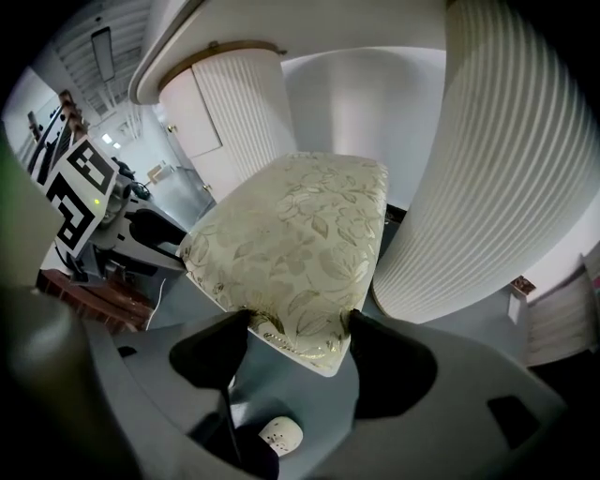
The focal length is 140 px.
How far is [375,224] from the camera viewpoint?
116mm

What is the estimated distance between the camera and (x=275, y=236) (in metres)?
0.117

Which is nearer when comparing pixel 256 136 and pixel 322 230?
pixel 322 230

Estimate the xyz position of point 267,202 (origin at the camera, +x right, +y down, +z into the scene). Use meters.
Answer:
(-0.033, -0.040, 0.140)

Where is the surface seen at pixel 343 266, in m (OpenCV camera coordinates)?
(0.032, 0.018, 0.099)

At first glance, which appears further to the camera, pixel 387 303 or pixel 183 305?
pixel 183 305

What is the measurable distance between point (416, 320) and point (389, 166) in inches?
22.73

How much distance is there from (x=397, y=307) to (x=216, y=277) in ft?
1.427

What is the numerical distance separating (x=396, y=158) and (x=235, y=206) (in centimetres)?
62.9

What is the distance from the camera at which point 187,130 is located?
255 millimetres

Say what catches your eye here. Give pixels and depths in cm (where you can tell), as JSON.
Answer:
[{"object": "pedestal", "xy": [487, 159]}, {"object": "cushion", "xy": [301, 235], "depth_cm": 11.4}]

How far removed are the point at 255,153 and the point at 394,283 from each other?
52.1 cm

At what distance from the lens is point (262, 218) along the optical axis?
0.129 meters

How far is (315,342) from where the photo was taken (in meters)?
0.077

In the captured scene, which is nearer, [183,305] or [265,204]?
[265,204]

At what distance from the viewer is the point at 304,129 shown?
599 mm

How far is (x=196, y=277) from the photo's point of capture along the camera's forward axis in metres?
0.115

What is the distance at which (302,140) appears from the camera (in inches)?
25.62
